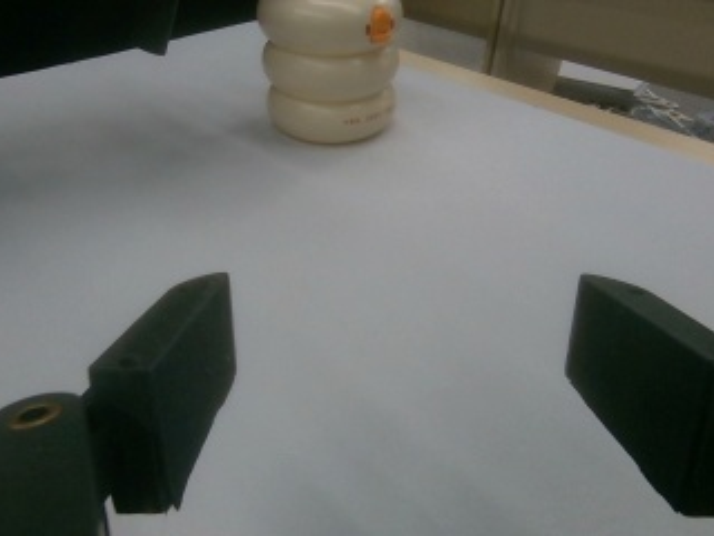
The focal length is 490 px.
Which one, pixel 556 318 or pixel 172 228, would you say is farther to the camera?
pixel 172 228

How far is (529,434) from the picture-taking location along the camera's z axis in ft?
0.632

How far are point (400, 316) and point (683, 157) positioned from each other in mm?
284

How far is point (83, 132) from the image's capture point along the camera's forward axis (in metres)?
0.378

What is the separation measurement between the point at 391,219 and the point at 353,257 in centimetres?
4.3

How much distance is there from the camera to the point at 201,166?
0.345 meters

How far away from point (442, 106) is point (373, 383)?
0.305 metres

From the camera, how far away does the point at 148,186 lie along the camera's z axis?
1.061ft

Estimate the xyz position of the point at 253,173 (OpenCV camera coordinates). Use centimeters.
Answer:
(-7.3, -6.6, 34.0)

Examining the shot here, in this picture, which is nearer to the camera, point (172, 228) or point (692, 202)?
point (172, 228)

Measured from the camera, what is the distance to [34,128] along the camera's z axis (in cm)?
38.2

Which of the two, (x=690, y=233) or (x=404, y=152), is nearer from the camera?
(x=690, y=233)

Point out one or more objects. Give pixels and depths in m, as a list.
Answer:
- holder [331,72]: 0.332 m

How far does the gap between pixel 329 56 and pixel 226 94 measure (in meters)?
0.151

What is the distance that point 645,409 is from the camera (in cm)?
8.2

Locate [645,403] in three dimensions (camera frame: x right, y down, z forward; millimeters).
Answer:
(49, 23, 82)

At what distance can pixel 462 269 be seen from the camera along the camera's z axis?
26.8 centimetres

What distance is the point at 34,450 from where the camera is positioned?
55 millimetres
